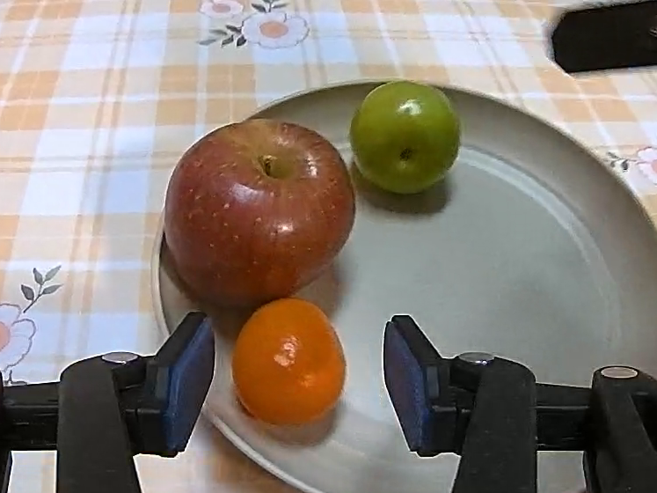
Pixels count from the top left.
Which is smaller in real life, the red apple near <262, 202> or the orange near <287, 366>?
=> The orange
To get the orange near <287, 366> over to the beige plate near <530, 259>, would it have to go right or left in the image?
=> Right
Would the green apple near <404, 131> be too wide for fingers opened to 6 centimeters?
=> Nope
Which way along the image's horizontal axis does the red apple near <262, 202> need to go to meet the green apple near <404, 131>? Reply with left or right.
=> Right
